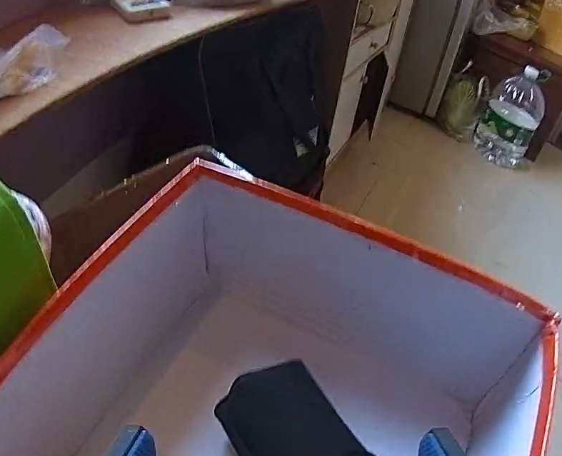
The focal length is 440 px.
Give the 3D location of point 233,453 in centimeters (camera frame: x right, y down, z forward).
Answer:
(-3.0, 13.5, 24.0)

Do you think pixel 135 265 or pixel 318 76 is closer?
pixel 135 265

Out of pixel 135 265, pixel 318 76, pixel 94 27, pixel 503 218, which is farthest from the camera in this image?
pixel 503 218

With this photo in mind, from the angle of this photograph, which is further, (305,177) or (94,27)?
(305,177)

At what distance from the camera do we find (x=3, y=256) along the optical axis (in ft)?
0.528

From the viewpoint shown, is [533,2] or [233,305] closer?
[233,305]

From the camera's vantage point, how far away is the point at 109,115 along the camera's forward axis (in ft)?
2.640

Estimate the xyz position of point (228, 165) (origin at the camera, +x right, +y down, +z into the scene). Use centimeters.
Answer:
(-5.5, -6.7, 45.7)

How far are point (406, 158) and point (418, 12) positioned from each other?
2.016 ft

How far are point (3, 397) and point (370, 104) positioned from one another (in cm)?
134.0

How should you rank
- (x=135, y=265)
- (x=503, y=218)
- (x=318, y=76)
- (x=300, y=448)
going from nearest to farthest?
1. (x=300, y=448)
2. (x=135, y=265)
3. (x=318, y=76)
4. (x=503, y=218)

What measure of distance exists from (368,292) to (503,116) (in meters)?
1.647

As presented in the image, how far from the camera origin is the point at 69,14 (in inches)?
19.89

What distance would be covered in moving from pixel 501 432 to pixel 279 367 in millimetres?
135

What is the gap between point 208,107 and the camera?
744mm

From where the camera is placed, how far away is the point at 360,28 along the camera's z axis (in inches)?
41.47

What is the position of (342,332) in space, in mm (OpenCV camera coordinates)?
(42, 70, 292)

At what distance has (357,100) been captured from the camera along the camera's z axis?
4.217 ft

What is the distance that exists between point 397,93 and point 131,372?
179.9 cm

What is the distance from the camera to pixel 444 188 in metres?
1.500

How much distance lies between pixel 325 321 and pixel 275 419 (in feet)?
0.297

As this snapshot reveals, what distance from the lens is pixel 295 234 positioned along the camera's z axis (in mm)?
256

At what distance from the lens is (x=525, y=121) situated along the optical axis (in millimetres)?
1556
